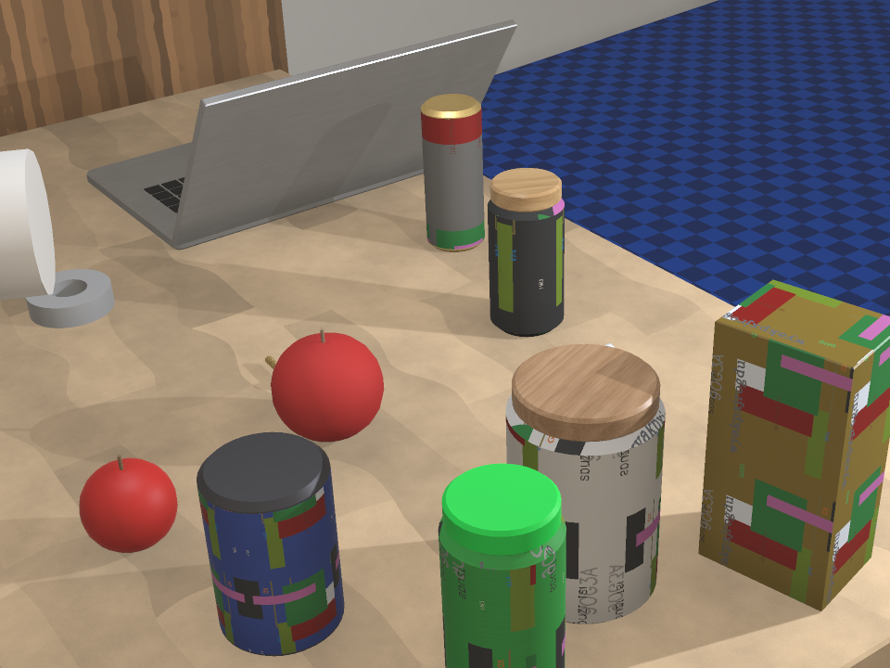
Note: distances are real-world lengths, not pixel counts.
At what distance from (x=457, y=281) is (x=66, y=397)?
13.55 inches

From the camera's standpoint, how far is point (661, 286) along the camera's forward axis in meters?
1.130

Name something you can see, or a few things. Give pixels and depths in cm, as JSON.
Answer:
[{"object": "can", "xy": [272, 542], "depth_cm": 71.4}, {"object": "jar", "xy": [502, 570], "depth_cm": 62.9}]

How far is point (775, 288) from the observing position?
0.769 m

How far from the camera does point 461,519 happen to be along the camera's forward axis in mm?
632

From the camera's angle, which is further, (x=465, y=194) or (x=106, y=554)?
(x=465, y=194)

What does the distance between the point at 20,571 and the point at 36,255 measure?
19.9cm

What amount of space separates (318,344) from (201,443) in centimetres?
11.6

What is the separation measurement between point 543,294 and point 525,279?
21mm

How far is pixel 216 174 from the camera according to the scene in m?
1.155

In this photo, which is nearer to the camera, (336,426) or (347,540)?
(347,540)

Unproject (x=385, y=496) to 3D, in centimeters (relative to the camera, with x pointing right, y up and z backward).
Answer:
(-4.0, -10.9, -88.7)

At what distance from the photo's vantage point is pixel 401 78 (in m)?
1.186

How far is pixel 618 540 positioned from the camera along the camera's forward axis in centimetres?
73.8

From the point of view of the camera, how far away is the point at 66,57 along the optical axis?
4.946 feet

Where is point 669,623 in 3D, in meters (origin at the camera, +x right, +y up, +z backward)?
(0.131, -0.168, -0.771)

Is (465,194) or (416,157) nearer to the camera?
(465,194)

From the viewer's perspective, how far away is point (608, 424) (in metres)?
0.701
